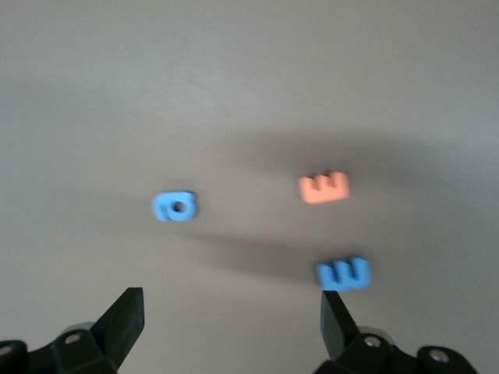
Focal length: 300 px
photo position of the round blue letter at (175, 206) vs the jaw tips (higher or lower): higher
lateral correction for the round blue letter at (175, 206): left
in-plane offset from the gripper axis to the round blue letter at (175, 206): 5 cm to the left, 4 cm up
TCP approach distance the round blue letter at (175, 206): 9 cm
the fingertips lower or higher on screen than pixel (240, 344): higher
